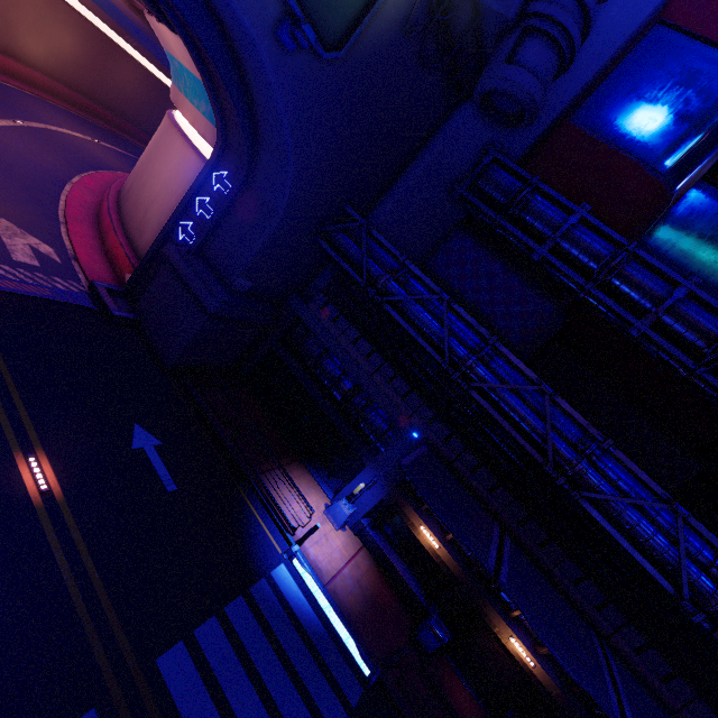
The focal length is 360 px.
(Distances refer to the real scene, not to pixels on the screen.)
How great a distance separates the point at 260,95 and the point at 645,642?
2279 centimetres

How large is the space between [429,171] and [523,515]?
52.0ft

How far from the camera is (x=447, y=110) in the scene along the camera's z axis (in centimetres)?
1667

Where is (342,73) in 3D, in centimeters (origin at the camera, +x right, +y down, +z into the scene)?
(-54, -954, 1199)

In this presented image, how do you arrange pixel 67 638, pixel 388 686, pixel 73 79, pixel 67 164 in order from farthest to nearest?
pixel 73 79 > pixel 67 164 > pixel 388 686 > pixel 67 638

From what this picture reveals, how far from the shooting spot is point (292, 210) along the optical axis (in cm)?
1491

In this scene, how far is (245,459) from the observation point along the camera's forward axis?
15289 millimetres

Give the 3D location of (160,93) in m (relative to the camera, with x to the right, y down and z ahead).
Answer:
(-24.56, -32.91, 44.53)

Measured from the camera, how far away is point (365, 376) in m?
16.9

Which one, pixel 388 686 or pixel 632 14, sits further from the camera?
pixel 632 14

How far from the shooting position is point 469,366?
13719mm

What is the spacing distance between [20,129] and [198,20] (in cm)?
2386

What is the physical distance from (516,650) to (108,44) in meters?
58.2

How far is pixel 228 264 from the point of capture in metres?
15.8

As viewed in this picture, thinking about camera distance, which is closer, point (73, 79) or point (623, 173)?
point (623, 173)

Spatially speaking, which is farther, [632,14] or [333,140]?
[632,14]

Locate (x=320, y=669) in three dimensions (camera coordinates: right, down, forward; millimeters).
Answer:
(-1178, 9444, 10930)

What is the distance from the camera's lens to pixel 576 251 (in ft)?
52.3

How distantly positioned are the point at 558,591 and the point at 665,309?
11.7 meters

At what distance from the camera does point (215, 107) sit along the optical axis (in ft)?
47.9

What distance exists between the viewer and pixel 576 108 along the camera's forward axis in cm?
1781

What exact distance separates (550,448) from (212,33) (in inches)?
678

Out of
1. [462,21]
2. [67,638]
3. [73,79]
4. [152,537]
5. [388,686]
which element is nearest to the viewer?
[67,638]
